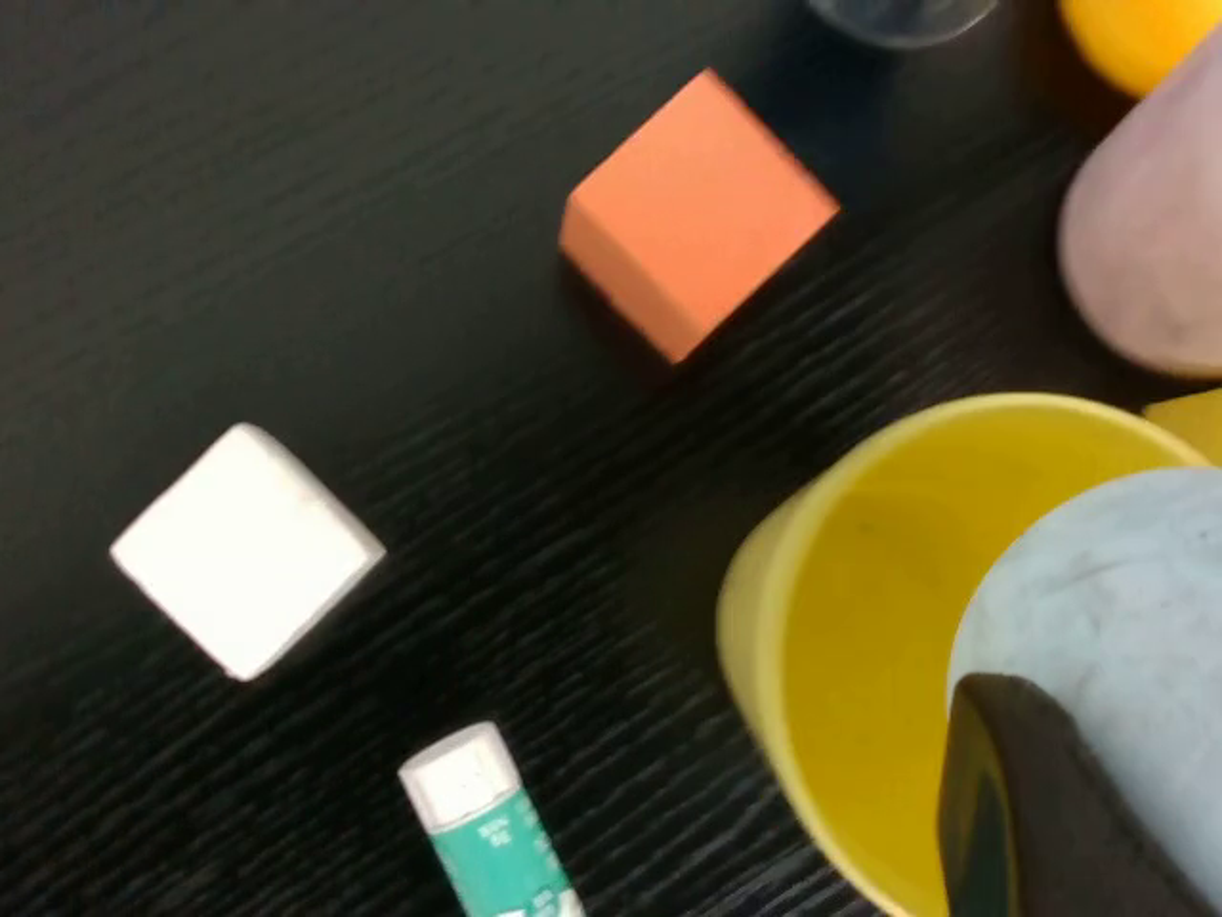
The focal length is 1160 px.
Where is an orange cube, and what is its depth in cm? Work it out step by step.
Position in the image: (697, 211)
Edges: (604, 296), (773, 136)
Apparent span = sqrt((773 - 604)^2 + (296 - 136)^2) = 233 px
Real span ≈ 5.3 cm
Distance from the camera = focal length * real span / apparent span = 1160 * 5.3 / 233 = 26.4 cm
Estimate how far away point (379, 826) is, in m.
0.256
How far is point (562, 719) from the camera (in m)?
0.264
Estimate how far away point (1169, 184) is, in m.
0.232
